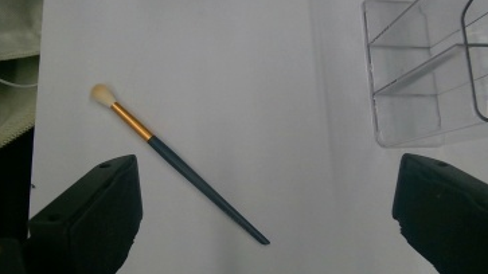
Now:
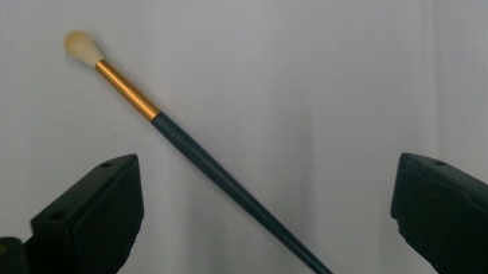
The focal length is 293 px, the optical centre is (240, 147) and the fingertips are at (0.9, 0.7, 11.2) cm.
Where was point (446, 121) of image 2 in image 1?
[335, 141]
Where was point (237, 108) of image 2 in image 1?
[204, 133]
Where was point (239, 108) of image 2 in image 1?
[206, 133]
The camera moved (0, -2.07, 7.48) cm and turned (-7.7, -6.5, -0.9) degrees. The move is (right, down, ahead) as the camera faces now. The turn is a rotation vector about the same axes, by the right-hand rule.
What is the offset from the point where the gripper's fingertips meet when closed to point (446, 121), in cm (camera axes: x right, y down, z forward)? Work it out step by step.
In image 1: (335, 141)
Lens distortion: small
Without the rotation = (335, 141) rotated by (7.7, 6.5, 0.9) degrees = (375, 102)
Shift in x = 375 − 446 = -71 px
Pixels from centre = 375 − 240 = 135 px
Depth = (focal length × move right − pixels from centre × move ahead) / shift = (293 × 0 − 135 × 7.48) / (-71) = (0 − 1009.8) / (-71) = -1009.8 / (-71) = 14.2 cm
Right of the camera = (x − centre x) × depth / focal length = (446 − 240) × 14.2 / 293 = 10.0 cm
Down from the camera = (y − centre y) × depth / focal length = (121 − 147) × 14.2 / 293 = -1.3 cm
From the fingertips = (right, down, depth) − fingertips = (10.0, -1.3, 14.2) − (0.9, 0.7, 11.2) = (9.1, -2.0, 3.0) cm
Between the fingers? no
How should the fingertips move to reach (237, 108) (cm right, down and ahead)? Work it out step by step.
In image 1: (204, 133)
Lens distortion: small
Without the rotation = (204, 133) rotated by (7.7, 6.5, 0.9) degrees = (238, 93)
Shift in y = 93 − 108 = -15 px
Pixels from centre = 93 − 147 = -54 px
Depth = (focal length × move down − pixels from centre × move ahead) / shift = (293 × (-2.07) − (-54) × 7.48) / (-15) = (-606.51 − (-403.92)) / (-15) = -202.59 / (-15) = 13.5 cm
Right of the camera = (x − centre x) × depth / focal length = (237 − 240) × 13.5 / 293 = -0.1 cm
Down from the camera = (y − centre y) × depth / focal length = (108 − 147) × 13.5 / 293 = -1.8 cm
From the fingertips = (right, down, depth) − fingertips = (-0.1, -1.8, 13.5) − (0.9, 0.7, 11.2) = (-1.0, -2.5, 2.3) cm
Between the fingers? no
